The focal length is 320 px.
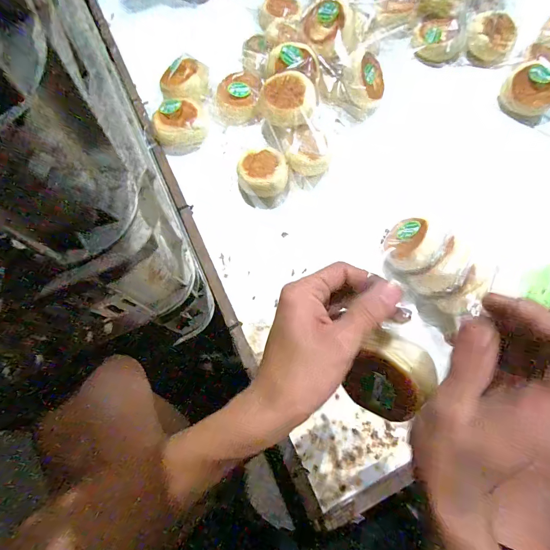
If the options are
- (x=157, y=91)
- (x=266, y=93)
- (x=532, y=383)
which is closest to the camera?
(x=532, y=383)

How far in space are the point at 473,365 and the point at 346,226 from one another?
361mm

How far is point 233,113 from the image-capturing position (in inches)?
22.21

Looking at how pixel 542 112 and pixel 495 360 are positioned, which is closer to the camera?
pixel 495 360

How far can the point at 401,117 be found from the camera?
0.602 m

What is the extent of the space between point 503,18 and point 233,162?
2.019ft

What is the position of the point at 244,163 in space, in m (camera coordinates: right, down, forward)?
(-0.049, -0.180, 0.511)

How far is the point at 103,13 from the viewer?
26.23 inches

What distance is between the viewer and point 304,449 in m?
0.420

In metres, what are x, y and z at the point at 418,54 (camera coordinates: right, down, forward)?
(0.287, -0.443, 0.634)

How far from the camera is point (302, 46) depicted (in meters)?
0.541

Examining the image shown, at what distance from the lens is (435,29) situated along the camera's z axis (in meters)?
0.624

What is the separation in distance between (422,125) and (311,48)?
0.250 meters

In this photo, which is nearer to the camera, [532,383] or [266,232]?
[532,383]

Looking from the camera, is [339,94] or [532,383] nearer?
[532,383]

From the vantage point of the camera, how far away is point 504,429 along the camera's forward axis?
17.3 cm

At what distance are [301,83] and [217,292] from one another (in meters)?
0.359

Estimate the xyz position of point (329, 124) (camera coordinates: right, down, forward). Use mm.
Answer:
(96, -266, 561)

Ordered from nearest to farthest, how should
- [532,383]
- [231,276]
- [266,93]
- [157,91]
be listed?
[532,383], [231,276], [266,93], [157,91]

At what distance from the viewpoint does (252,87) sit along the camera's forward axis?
56.5cm

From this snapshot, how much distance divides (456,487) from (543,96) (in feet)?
2.254

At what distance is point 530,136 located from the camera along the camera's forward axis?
59.7cm

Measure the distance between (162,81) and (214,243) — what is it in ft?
1.103
